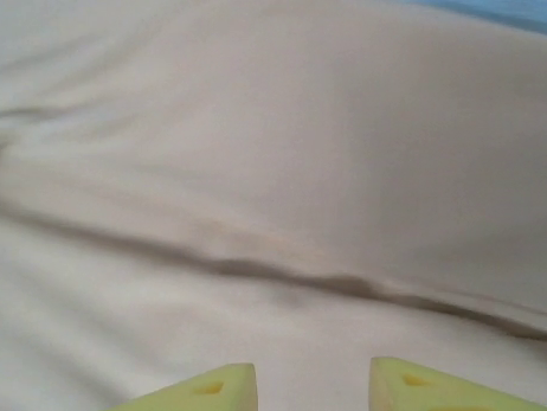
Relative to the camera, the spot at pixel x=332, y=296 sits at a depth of 16.4 cm.
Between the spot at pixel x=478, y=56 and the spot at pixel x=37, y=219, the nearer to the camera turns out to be the spot at pixel x=478, y=56.
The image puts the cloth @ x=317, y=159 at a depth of 16.8 cm.
